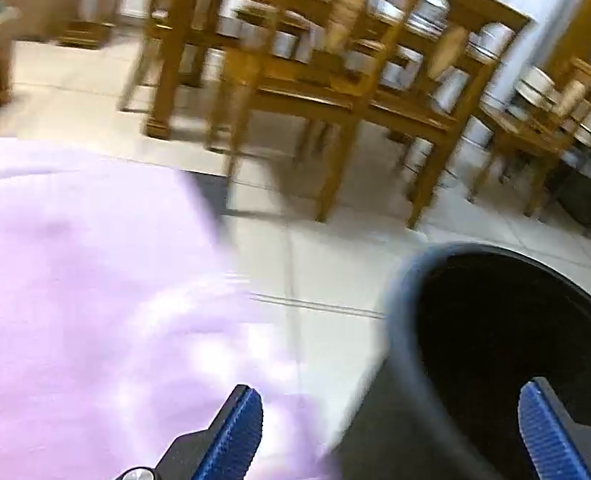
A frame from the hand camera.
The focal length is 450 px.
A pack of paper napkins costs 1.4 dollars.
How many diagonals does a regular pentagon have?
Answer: A regular pentagon has five diagonals.
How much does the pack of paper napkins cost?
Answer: 1.4 dollars
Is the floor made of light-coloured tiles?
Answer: Yes, the floor has pale tiles with visible lines between them.
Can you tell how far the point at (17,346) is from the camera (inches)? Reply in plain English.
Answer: In camera coordinates, the point at (17,346) has a depth of 7.8 inches.
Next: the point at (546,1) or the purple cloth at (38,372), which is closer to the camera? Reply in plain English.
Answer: For the point at (546,1) versus the purple cloth at (38,372), closer to the camera is the purple cloth at (38,372).
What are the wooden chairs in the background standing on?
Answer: The wooden chairs are standing on the floor.
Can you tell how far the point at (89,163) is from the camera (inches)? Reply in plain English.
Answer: The camera depth at the point at (89,163) is 13.2 inches.
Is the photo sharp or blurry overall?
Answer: The photo is blurry, with soft edges across much of the scene.
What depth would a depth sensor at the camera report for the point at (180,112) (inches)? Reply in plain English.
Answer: The image puts the point at (180,112) at a depth of 85.9 inches.
